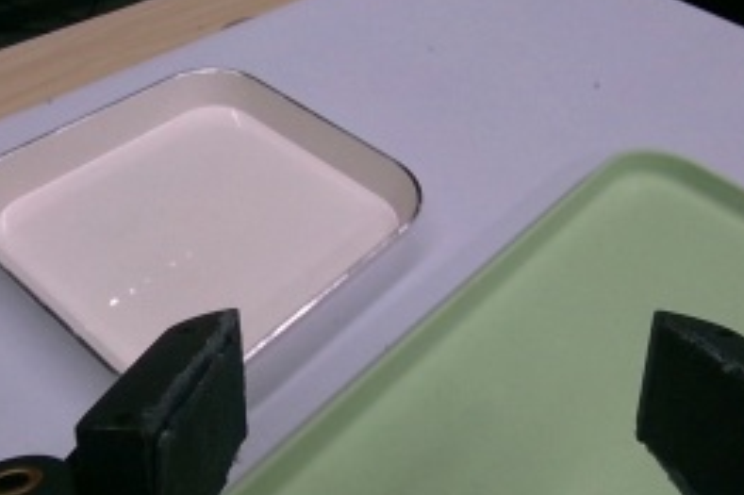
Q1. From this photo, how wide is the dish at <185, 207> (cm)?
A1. 14.9cm

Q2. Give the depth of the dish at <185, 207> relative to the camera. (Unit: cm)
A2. 27.6cm

